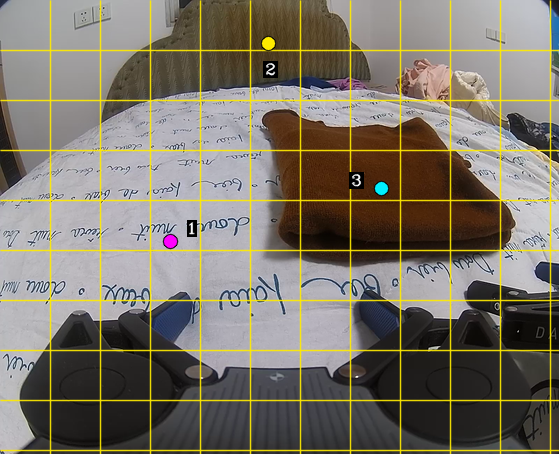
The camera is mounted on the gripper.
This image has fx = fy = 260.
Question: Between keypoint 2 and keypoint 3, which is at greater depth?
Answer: Keypoint 2, it's more distant.

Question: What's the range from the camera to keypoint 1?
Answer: The depth is 180 millimetres.

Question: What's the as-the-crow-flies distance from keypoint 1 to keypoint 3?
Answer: Roughly 163 millimetres.

